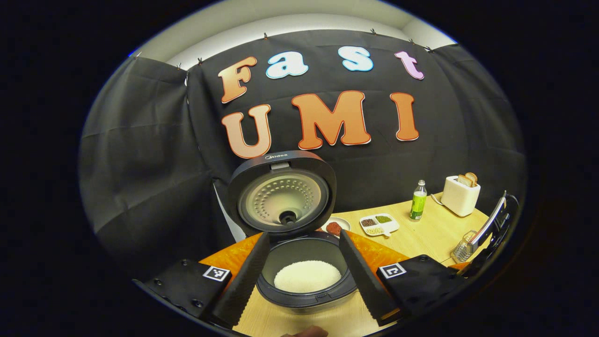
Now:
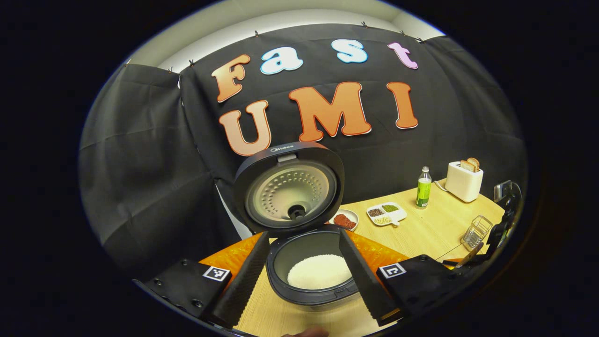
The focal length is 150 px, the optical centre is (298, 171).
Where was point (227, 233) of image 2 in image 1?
[220, 234]
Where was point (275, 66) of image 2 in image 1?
[280, 70]
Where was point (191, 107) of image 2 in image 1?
[195, 105]
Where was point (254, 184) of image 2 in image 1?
[247, 188]
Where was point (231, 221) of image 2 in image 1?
[226, 221]
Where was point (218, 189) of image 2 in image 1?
[215, 189]
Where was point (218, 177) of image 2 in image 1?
[216, 177]
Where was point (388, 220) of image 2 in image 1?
[380, 230]
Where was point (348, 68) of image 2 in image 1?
[352, 76]
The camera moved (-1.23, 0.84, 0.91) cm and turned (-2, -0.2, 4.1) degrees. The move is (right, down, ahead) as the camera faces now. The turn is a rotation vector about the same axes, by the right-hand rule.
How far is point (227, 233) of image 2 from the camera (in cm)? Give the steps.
Same point in image 1: (220, 234)
Lens distortion: too large to triangulate
Estimated depth ≈ 97.9 cm
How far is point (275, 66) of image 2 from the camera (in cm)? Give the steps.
Same point in image 1: (280, 70)
Lens distortion: too large to triangulate
Estimated depth ≈ 61.9 cm
